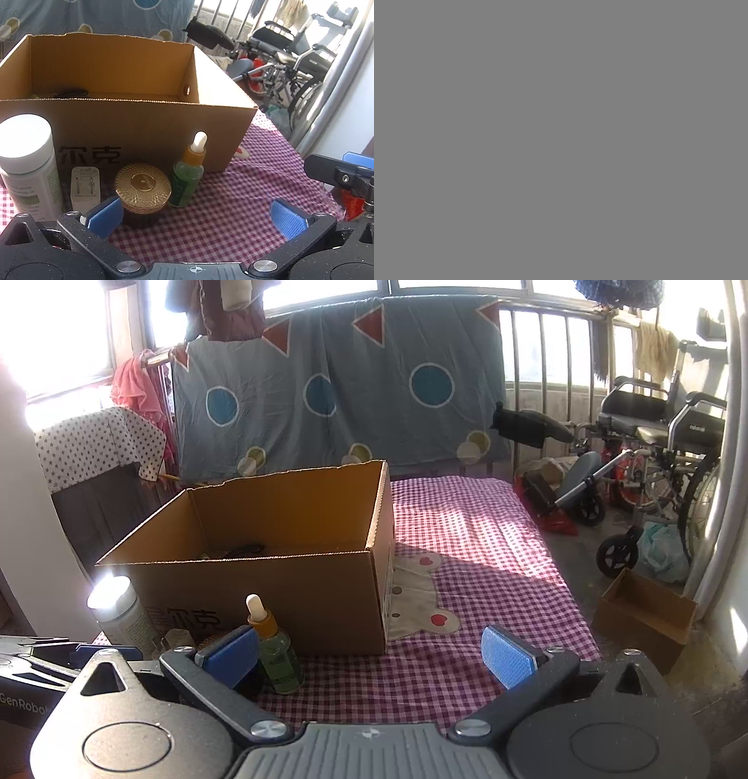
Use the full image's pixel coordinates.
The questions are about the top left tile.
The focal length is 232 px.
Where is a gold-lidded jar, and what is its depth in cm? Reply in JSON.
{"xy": [143, 188], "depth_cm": 20.2}
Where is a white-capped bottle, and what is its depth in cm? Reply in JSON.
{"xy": [27, 164], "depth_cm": 12.0}
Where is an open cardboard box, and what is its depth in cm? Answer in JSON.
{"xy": [116, 127], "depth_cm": 19.9}
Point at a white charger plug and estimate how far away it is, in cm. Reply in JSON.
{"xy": [86, 184], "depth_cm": 18.1}
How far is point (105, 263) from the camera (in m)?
0.061
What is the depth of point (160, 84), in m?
0.407
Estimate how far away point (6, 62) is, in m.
0.182
